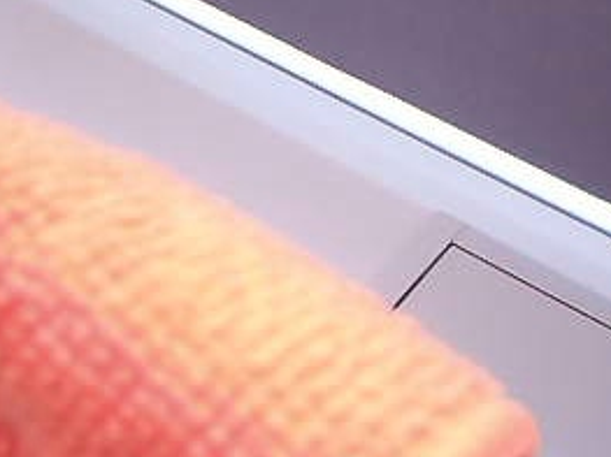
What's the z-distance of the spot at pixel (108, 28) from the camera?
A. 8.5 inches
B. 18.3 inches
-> B. 18.3 inches
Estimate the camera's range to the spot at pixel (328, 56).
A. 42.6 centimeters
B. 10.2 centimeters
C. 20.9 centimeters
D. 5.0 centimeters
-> A. 42.6 centimeters
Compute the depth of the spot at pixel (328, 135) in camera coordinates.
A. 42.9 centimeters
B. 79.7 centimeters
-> A. 42.9 centimeters
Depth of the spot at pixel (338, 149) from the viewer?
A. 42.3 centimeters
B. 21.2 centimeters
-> A. 42.3 centimeters
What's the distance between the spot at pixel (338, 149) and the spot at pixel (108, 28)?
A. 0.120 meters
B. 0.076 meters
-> A. 0.120 meters
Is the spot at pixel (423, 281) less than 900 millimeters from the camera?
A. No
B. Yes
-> B. Yes
